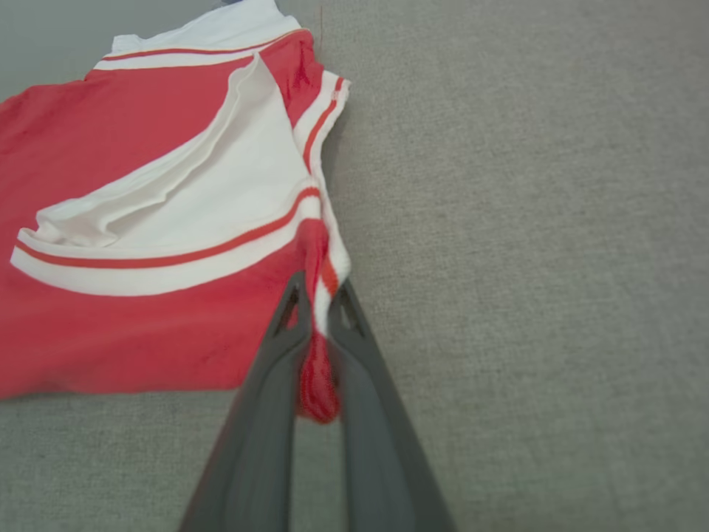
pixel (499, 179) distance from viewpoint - 16.4cm
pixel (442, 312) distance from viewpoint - 14.1cm
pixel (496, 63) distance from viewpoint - 19.8cm
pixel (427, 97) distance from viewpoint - 19.1cm
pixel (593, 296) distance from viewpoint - 13.9cm
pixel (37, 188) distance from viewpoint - 19.1cm
